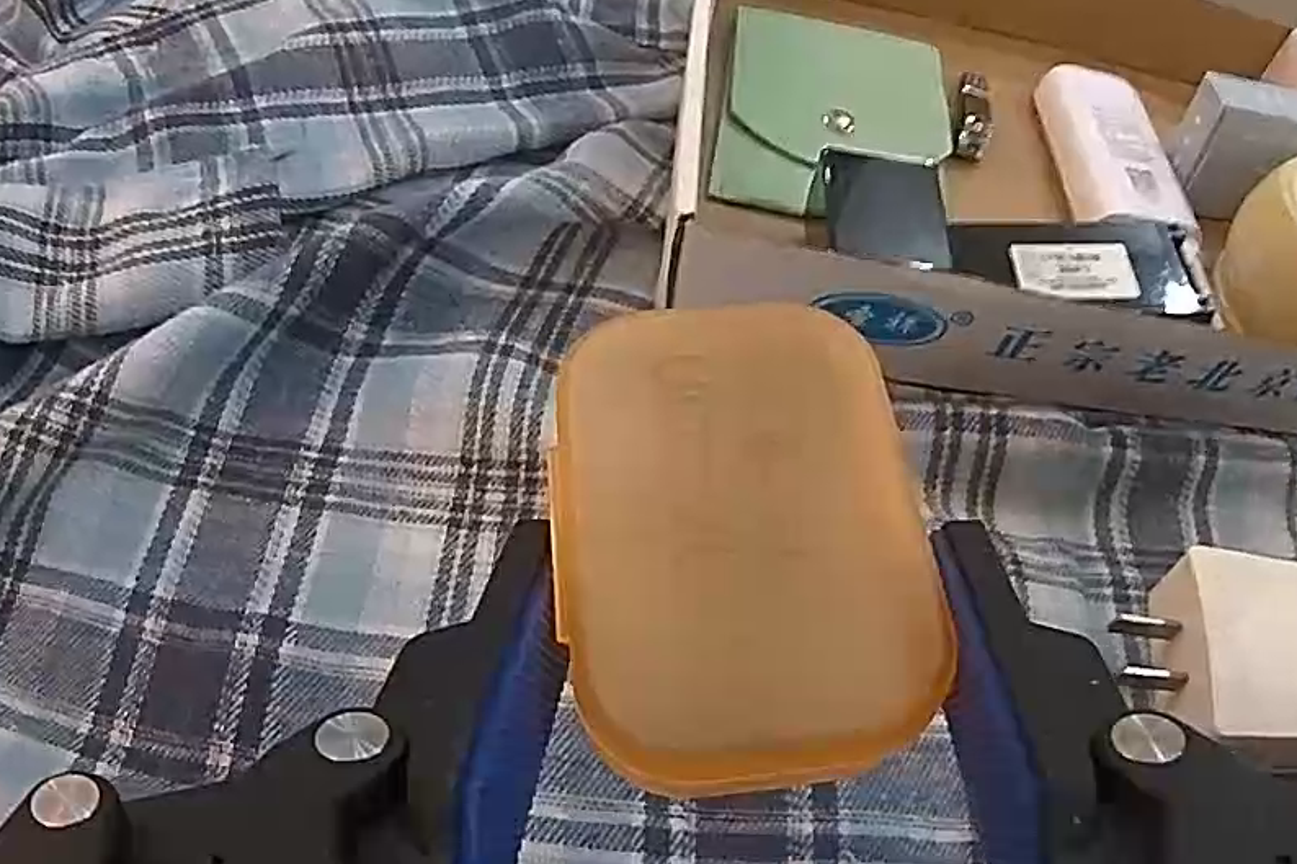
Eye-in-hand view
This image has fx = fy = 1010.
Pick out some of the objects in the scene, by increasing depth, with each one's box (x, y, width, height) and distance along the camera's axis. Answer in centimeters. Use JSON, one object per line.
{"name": "green wallet", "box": [709, 5, 243, 212], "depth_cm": 30.6}
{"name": "white plastic bottle", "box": [1034, 64, 165, 176], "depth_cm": 30.9}

